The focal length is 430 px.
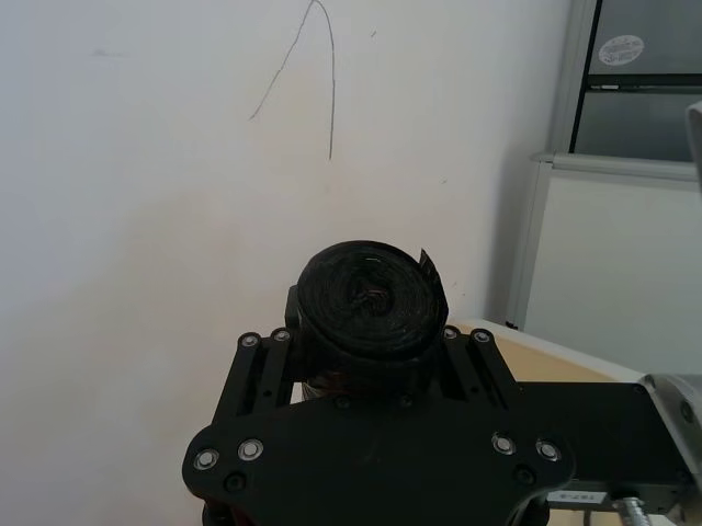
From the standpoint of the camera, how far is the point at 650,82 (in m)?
1.249

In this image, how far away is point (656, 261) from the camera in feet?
2.697

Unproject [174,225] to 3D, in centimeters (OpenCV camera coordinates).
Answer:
(-10.7, -2.4, 26.3)

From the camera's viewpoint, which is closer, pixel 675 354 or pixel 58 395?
pixel 58 395

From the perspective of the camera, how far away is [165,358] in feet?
0.939

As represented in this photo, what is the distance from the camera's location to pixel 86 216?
0.220m

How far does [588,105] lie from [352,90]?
1289 mm

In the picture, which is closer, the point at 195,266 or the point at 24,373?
the point at 24,373

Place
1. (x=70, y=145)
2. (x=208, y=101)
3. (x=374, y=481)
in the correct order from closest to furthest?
(x=374, y=481) → (x=70, y=145) → (x=208, y=101)

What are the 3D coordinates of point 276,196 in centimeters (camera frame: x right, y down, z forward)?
(-5.6, -5.2, 33.1)

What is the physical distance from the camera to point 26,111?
0.187m

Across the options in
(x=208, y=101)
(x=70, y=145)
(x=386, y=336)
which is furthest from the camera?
(x=208, y=101)

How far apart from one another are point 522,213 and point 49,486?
3.174ft

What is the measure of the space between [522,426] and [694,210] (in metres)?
0.877

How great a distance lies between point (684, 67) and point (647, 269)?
75.0 centimetres

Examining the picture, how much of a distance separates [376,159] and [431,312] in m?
0.327

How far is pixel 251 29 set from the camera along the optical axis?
0.911 ft

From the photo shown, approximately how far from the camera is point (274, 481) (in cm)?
10.4

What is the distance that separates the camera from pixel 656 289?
836 mm

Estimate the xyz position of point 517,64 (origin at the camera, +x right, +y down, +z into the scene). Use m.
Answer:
(0.312, -0.374, 0.799)

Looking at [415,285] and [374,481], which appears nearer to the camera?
[374,481]

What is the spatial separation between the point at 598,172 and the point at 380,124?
600 millimetres

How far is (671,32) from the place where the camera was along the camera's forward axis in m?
1.190
